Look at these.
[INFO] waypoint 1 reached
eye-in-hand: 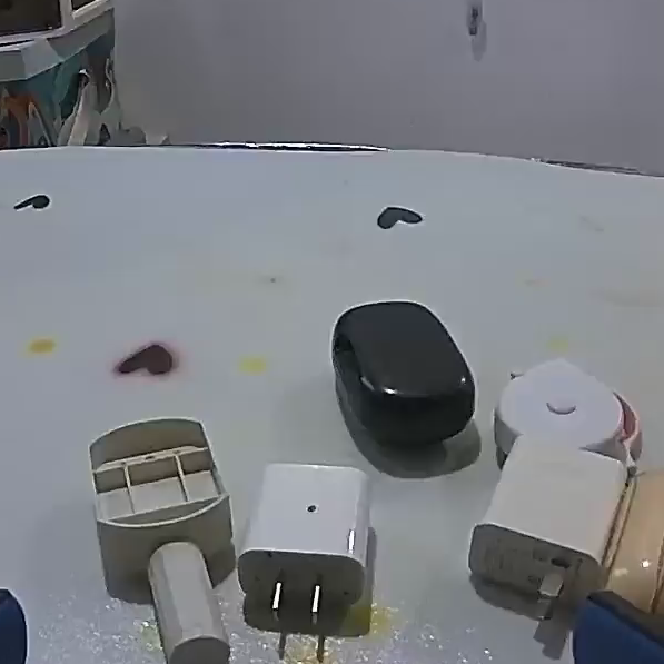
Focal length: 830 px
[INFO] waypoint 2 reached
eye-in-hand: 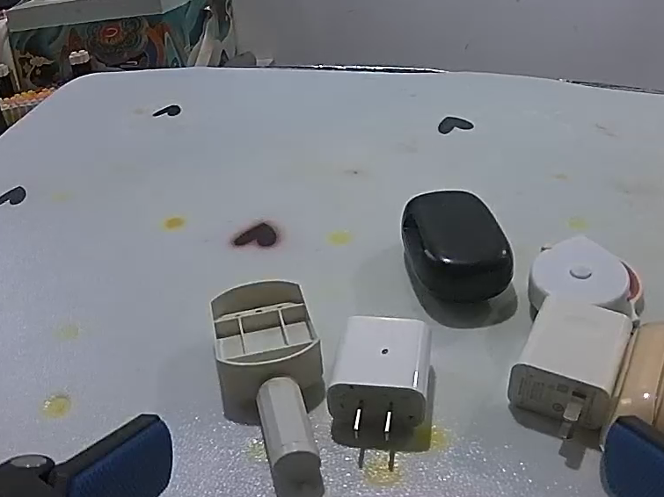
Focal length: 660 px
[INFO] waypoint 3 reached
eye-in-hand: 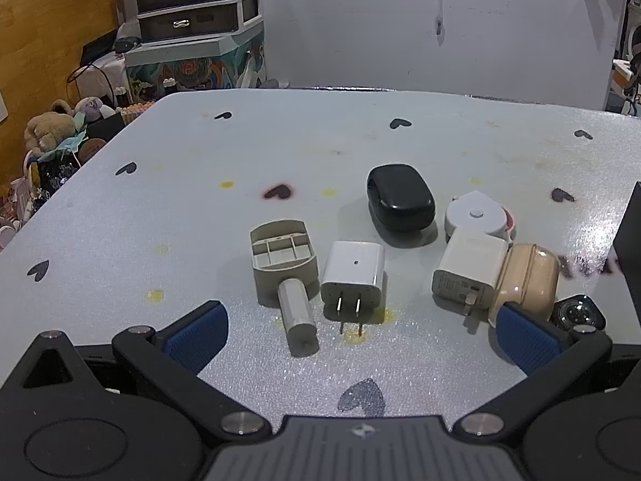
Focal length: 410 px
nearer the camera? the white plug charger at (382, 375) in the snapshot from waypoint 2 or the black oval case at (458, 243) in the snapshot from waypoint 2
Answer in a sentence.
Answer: Looking at the white plug charger at (382, 375) in the snapshot from waypoint 2 and the black oval case at (458, 243) in the snapshot from waypoint 2, the camera sits closer to the white plug charger.
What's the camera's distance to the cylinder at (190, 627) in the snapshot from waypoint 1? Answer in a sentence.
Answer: In camera coordinates, the cylinder at (190, 627) in the snapshot from waypoint 1 has a depth of 24.6 centimeters.
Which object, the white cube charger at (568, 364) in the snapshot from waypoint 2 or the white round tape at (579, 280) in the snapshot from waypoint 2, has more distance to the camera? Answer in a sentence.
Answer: Between the white cube charger at (568, 364) in the snapshot from waypoint 2 and the white round tape at (579, 280) in the snapshot from waypoint 2, the greater distance from the camera belongs to the white round tape.
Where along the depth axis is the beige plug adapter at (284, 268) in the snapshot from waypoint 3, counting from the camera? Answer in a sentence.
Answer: The estimated depth of the beige plug adapter at (284, 268) in the snapshot from waypoint 3 from the camera is 29.0 centimeters.
